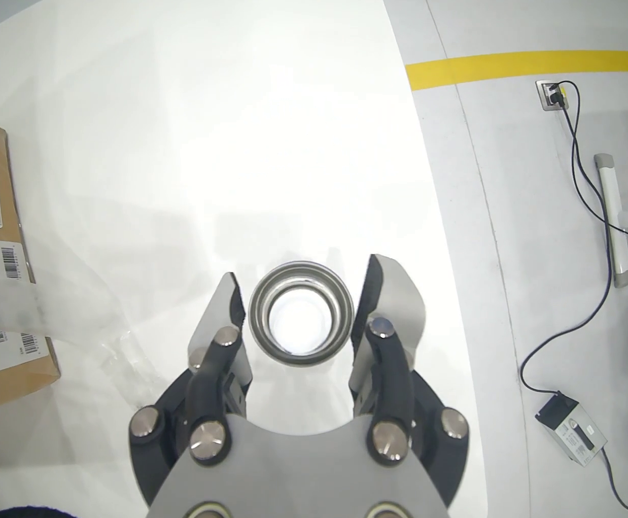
Prompt: Depth of point (x=225, y=265) from the viewer? Reply in plain English.
Response: Point (x=225, y=265) lies at roughly 19.2 centimetres from the camera.

Prompt: When you look at this photo, can you tell me which of the two, point (x=545, y=479) or point (x=272, y=101), is positioned farther away from the camera that took it? Reply in plain English.
Response: In terms of distance to the camera, between point (x=545, y=479) and point (x=272, y=101) the larger belongs to point (x=545, y=479).

Prompt: How far away from the viewer does point (x=461, y=178) sit? Reply in plain English.
Response: The camera is separated from point (x=461, y=178) by 83.8 centimetres.

Prompt: In the actual world, point (x=372, y=106) is how far from point (x=545, y=479)? Reply in plain English.
Response: distance from point (x=372, y=106) to point (x=545, y=479) is roughly 131.0 centimetres

